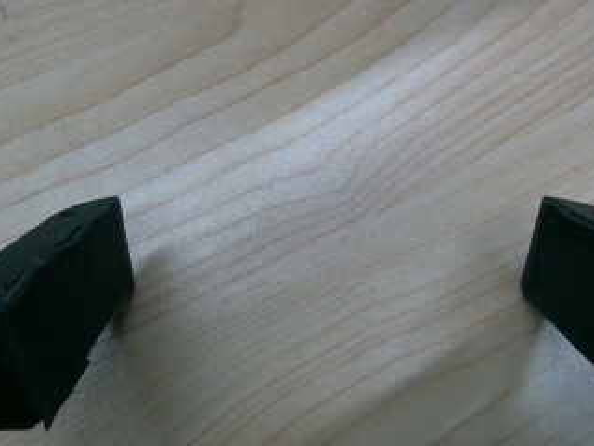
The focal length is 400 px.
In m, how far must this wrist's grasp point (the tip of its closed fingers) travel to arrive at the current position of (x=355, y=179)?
0.015

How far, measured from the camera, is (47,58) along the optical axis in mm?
124

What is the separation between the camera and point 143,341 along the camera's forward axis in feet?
0.311

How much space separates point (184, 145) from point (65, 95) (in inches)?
1.60

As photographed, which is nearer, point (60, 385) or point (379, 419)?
point (60, 385)

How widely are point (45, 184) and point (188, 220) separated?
0.134ft

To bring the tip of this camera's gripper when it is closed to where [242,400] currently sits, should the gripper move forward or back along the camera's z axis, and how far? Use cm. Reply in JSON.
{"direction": "back", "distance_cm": 2.1}

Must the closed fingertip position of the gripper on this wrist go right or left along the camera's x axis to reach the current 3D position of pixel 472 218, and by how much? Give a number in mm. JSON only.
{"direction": "right", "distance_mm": 37}

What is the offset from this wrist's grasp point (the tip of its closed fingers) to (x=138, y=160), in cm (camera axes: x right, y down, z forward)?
(-5.5, -1.9, 0.1)

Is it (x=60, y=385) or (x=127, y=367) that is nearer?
(x=60, y=385)

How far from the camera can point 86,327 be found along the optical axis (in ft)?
0.232

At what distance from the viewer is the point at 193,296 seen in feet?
0.324

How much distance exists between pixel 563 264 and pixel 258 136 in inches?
3.17

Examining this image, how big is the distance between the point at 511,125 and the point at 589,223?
0.190ft

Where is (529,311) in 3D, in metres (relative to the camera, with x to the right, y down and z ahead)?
(0.058, 0.022, 0.099)

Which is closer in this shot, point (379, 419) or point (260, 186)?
point (379, 419)

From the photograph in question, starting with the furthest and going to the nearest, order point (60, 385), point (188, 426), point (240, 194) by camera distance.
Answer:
1. point (240, 194)
2. point (188, 426)
3. point (60, 385)

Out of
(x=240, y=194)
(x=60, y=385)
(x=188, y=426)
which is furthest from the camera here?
(x=240, y=194)

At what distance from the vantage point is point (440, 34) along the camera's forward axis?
0.132 meters

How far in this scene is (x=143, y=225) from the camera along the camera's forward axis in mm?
105

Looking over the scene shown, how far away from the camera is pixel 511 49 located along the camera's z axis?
0.428 ft

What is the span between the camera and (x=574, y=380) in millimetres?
93

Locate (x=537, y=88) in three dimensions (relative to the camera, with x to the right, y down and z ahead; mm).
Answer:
(75, -42, 125)

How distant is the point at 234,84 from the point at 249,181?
1.31 inches

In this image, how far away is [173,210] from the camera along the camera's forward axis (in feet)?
0.351

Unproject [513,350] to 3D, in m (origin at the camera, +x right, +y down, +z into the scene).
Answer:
(0.052, 0.030, 0.096)

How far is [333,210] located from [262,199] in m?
0.019
